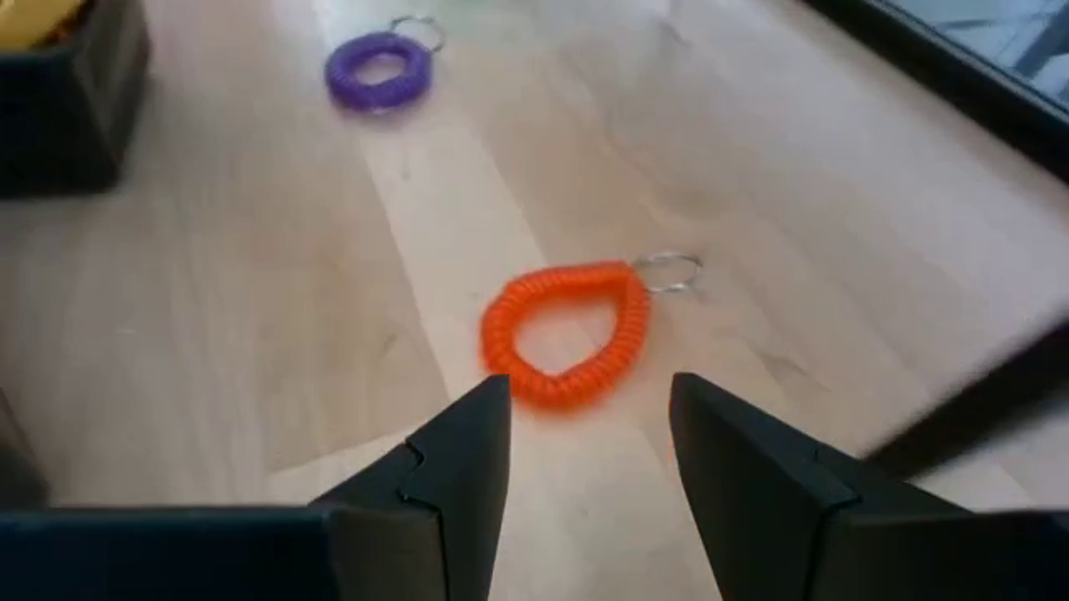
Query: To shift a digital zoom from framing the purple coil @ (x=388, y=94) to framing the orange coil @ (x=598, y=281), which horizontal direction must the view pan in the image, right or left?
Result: right
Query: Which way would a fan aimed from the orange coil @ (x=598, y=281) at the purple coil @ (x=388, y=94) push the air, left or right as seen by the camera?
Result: left
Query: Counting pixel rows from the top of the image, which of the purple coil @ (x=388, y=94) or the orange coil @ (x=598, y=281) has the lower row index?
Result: the purple coil
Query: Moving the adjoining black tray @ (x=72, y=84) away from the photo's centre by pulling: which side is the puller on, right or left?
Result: left
